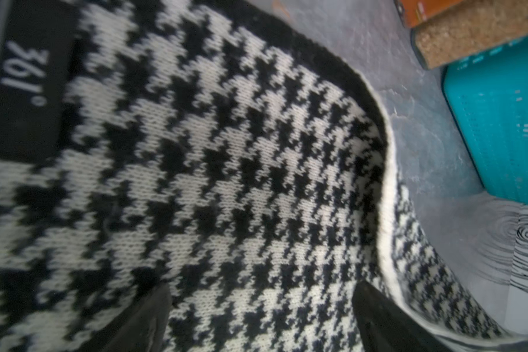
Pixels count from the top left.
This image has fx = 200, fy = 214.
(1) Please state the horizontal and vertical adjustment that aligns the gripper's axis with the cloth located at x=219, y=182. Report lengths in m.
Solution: Left by 0.021 m and up by 0.040 m.
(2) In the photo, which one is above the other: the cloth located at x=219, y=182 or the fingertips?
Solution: The cloth located at x=219, y=182.
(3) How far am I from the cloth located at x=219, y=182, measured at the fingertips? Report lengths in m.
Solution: About 0.052 m.
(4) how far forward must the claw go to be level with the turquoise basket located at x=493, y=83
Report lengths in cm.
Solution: About 16.8 cm.
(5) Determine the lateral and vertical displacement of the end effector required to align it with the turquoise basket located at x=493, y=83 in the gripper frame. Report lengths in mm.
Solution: Right by 250 mm and up by 77 mm.
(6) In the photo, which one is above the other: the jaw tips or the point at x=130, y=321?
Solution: The jaw tips.
